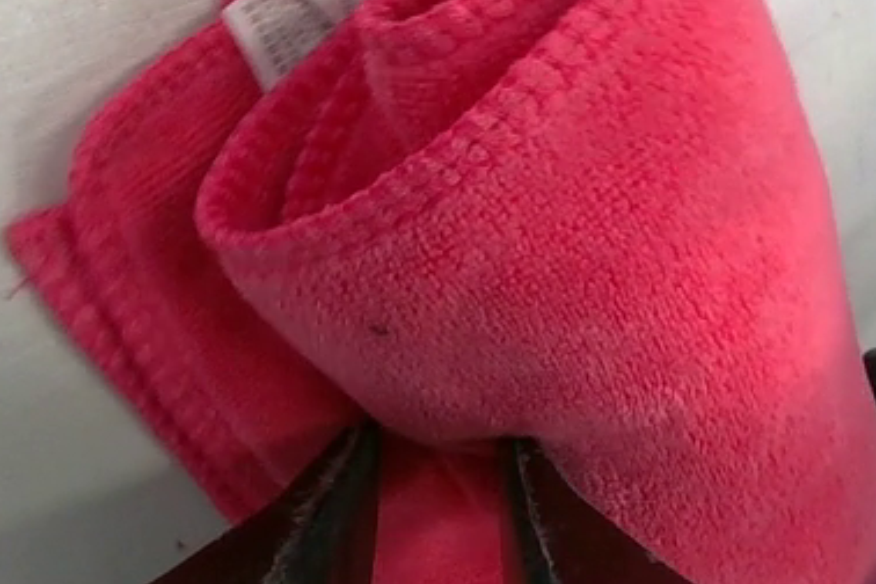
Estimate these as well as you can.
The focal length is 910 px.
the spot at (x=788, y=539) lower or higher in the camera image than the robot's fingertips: Lower
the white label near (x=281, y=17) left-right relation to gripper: Left
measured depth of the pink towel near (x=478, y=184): 10 centimeters
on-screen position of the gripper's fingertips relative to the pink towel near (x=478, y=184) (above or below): Below
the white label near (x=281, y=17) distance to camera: 12 centimeters
